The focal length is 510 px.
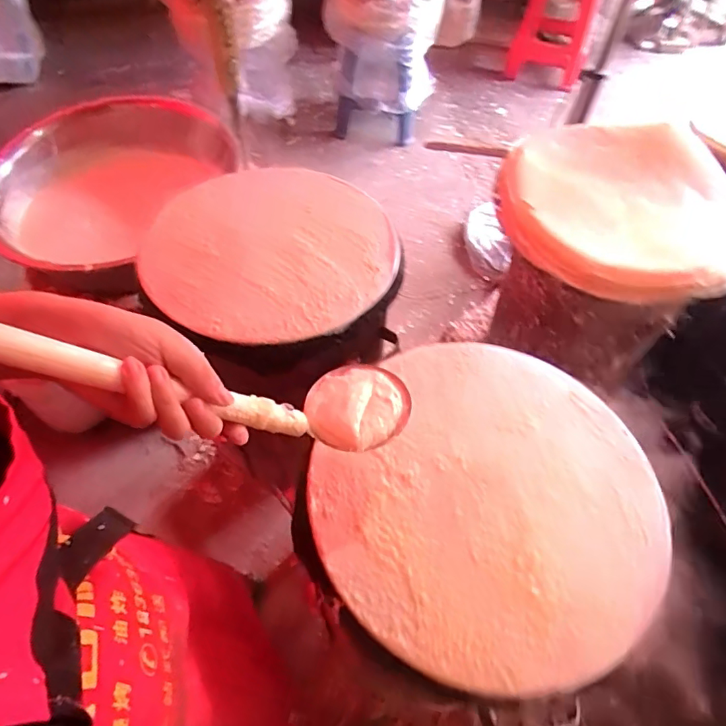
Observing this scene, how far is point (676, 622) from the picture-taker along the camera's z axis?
1187 mm

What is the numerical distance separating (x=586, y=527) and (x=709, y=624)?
96.9 centimetres

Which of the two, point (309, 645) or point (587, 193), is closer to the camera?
point (587, 193)

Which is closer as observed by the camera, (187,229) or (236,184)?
(187,229)

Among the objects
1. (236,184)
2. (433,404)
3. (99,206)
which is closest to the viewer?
(433,404)

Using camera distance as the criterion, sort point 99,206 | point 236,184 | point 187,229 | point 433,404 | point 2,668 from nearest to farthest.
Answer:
1. point 2,668
2. point 433,404
3. point 187,229
4. point 236,184
5. point 99,206

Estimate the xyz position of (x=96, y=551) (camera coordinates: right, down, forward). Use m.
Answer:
(-0.207, 0.146, 0.395)

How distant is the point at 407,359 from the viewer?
64.1cm

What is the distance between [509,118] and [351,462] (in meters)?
2.29

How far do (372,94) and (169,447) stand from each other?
5.258 ft

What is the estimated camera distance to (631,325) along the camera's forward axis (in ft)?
2.59

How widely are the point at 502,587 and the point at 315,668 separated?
2.757 ft

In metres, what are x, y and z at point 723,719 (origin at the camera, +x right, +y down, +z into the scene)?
(0.776, 0.766, 1.094)

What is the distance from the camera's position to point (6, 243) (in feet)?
3.13

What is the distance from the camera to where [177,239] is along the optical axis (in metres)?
0.75

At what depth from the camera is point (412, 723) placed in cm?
109.9

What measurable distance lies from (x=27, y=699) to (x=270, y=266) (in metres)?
0.57

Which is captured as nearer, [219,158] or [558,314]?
[558,314]

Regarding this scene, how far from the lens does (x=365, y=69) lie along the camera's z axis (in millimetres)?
2050

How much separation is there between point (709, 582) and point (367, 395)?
3.876ft

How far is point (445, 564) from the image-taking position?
0.49 m

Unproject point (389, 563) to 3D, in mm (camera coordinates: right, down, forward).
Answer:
(25, 195, 494)

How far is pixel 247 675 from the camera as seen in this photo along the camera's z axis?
61.3 cm
